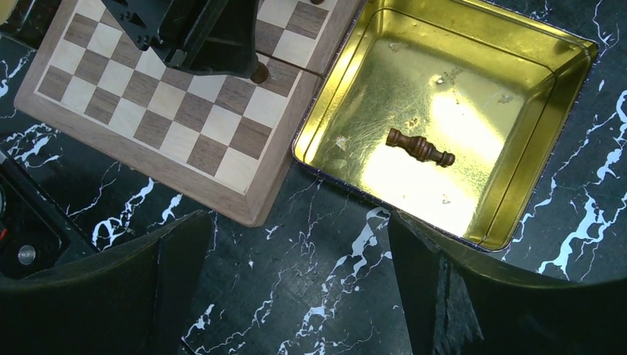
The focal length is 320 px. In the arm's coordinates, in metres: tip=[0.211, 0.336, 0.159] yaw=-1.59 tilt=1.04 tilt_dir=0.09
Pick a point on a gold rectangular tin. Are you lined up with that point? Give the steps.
Gold rectangular tin: pixel (458, 73)
Going straight down, the gripper lands at: (332, 224)
Error right in the image ≈ 0.116 m
Error up in the image ≈ 0.129 m
Image right, in the arm's axes = (cos(yaw), sin(yaw)) = (cos(-1.59), sin(-1.59)) = (-0.019, -1.000)
Image up, in the arm's axes = (-sin(yaw), cos(yaw)) = (1.000, -0.019)
Move = error right · image right + error up · image up = 0.116 · (-0.019, -1.000) + 0.129 · (1.000, -0.019) = (0.127, -0.118) m
Target = tip + move = (0.211, 0.336) + (0.127, -0.118) = (0.338, 0.218) m
Distance to move = √(0.127² + (-0.118)²) = 0.173 m
Lined up (within 0.02 m)? 0.173 ≥ 0.02, so no
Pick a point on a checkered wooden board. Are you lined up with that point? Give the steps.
Checkered wooden board: pixel (199, 129)
Going straight down, the gripper lands at: (332, 224)
Error right in the image ≈ -0.116 m
Error up in the image ≈ 0.086 m
Image right, in the arm's axes = (cos(yaw), sin(yaw)) = (cos(-1.59), sin(-1.59)) = (-0.019, -1.000)
Image up, in the arm's axes = (-sin(yaw), cos(yaw)) = (1.000, -0.019)
Move = error right · image right + error up · image up = -0.116 · (-0.019, -1.000) + 0.086 · (1.000, -0.019) = (0.088, 0.114) m
Target = tip + move = (0.211, 0.336) + (0.088, 0.114) = (0.299, 0.450) m
Distance to move = √(0.088² + 0.114²) = 0.144 m
Lined up (within 0.02 m)? 0.144 ≥ 0.02, so no
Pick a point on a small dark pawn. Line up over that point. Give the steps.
Small dark pawn: pixel (421, 149)
Going straight down, the gripper lands at: (332, 224)
Error right in the image ≈ 0.078 m
Error up in the image ≈ 0.059 m
Image right, in the arm's axes = (cos(yaw), sin(yaw)) = (cos(-1.59), sin(-1.59)) = (-0.019, -1.000)
Image up, in the arm's axes = (-sin(yaw), cos(yaw)) = (1.000, -0.019)
Move = error right · image right + error up · image up = 0.078 · (-0.019, -1.000) + 0.059 · (1.000, -0.019) = (0.058, -0.079) m
Target = tip + move = (0.211, 0.336) + (0.058, -0.079) = (0.269, 0.257) m
Distance to move = √(0.058² + (-0.079)²) = 0.098 m
Already lined up (within 0.02 m)? 0.098 ≥ 0.02, so no
